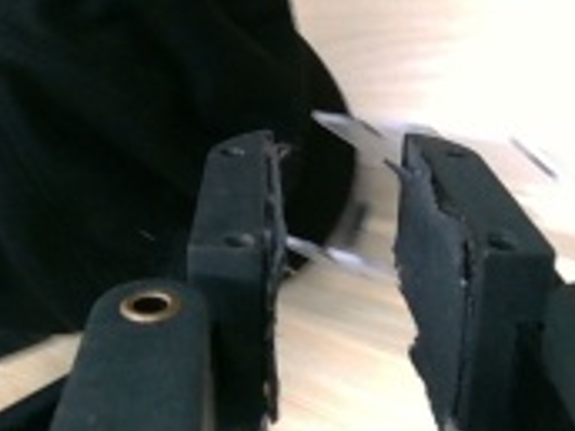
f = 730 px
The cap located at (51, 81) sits 230 millimetres from the camera.
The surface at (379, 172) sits 411 millimetres from the camera.
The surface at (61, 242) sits 249 millimetres from the camera.
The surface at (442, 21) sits 421 millimetres from the camera.
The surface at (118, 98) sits 237 millimetres from the camera.
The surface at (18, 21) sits 228 millimetres from the camera.
